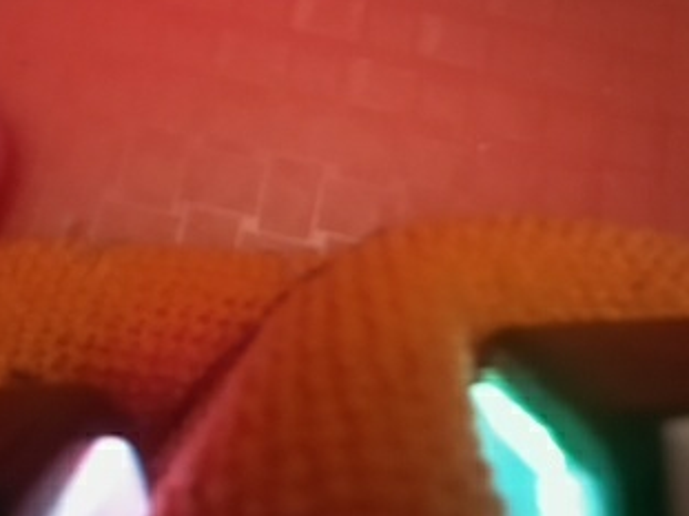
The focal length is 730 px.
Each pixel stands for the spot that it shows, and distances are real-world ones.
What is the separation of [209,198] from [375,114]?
23mm

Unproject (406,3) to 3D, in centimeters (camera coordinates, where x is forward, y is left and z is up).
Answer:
(9.3, -0.8, 3.3)

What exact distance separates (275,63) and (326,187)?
0.056 feet

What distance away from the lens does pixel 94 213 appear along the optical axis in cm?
8.4

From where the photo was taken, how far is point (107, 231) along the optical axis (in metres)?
0.084

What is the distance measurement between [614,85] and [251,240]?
53mm

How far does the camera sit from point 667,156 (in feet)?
0.320

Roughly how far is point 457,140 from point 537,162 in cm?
1.1

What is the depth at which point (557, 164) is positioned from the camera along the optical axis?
9.5 centimetres

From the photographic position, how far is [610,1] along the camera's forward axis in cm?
9.8

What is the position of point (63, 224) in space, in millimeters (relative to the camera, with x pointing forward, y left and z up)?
(84, 33, 4)

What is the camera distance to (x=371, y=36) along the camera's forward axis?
3.63 inches

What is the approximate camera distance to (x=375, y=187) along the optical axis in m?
0.090

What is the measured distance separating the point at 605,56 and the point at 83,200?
0.231 ft

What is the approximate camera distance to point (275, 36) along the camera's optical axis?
0.090 metres

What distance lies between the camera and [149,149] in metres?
0.086

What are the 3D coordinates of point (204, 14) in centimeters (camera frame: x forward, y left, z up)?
(8.9, 1.7, 3.0)
